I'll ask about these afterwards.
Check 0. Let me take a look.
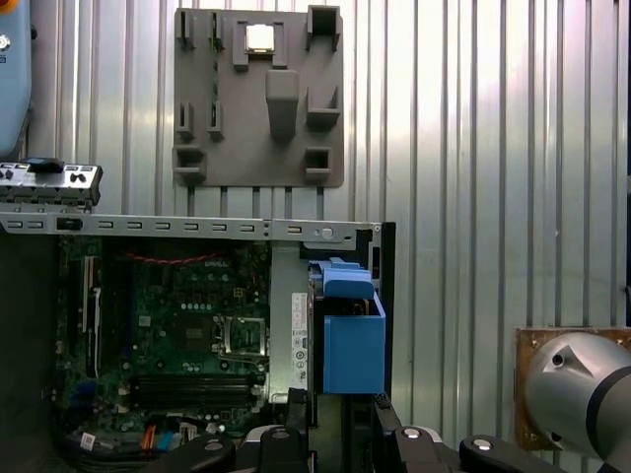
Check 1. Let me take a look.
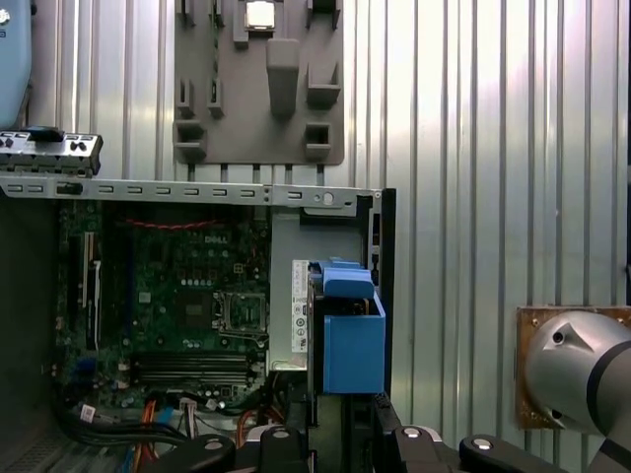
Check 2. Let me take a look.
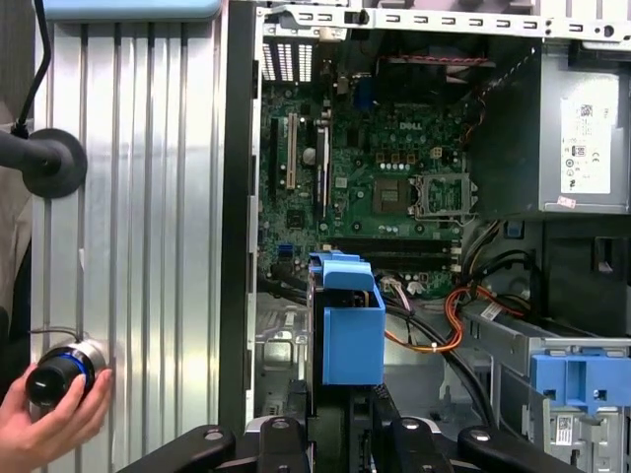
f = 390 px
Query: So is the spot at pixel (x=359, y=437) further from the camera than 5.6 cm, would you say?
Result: Yep
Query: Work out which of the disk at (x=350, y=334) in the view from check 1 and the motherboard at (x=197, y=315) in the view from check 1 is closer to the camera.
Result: The disk is nearer the lens.
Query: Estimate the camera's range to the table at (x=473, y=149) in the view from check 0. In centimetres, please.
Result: Estimated at 50.3 cm.
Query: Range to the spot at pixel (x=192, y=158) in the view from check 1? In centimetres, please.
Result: I'd estimate 46.8 cm.
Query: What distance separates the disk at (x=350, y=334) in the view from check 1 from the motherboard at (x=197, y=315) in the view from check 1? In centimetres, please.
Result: approx 36.8 cm
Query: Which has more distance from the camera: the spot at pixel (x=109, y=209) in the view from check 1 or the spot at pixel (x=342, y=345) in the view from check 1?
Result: The spot at pixel (x=109, y=209) in the view from check 1 is farther.
